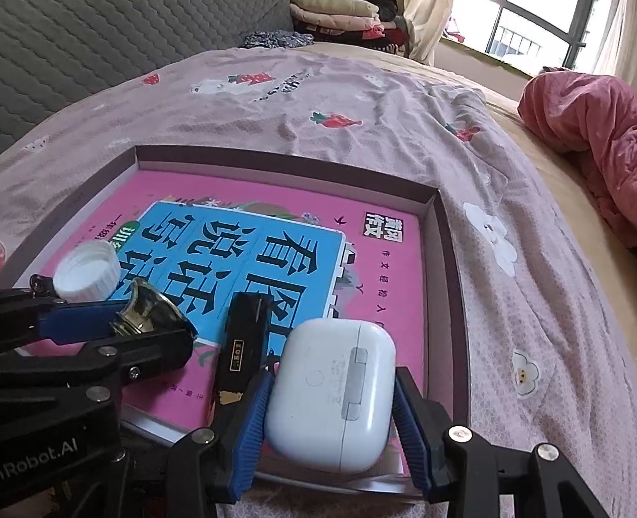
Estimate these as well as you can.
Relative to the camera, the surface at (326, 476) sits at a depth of 8.8cm.
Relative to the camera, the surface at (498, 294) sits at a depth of 19.7cm.
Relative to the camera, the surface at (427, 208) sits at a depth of 25.0cm.
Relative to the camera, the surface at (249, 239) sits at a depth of 21.1cm.
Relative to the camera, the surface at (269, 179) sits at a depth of 26.5cm.
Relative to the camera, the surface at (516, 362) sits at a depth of 17.1cm.
